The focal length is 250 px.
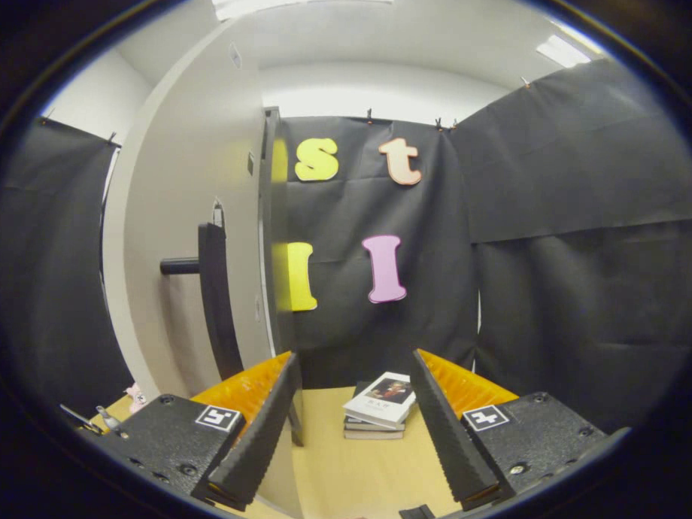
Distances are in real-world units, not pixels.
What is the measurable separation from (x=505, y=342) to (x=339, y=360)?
2.245ft

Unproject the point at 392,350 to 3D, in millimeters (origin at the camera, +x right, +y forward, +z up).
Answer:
(188, 911, -426)

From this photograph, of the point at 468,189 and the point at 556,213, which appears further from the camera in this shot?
the point at 468,189

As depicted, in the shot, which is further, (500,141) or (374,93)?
(374,93)

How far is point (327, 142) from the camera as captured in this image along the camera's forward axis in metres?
0.981

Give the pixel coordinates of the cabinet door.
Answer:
[185, 235]

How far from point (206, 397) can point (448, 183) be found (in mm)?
1099

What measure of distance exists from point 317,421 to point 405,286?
0.647 meters

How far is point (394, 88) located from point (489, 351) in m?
1.524

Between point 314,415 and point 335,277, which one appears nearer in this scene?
point 314,415

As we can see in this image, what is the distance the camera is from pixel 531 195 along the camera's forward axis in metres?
0.616

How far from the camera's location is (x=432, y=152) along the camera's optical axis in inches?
37.67

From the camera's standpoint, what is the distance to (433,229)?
3.060ft

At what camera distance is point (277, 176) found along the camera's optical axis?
1.587 feet

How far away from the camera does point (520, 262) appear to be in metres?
0.698

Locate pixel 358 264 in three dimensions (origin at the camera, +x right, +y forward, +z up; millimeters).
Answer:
(49, 938, -22)

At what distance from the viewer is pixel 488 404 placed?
0.068m

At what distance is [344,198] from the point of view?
0.981 metres
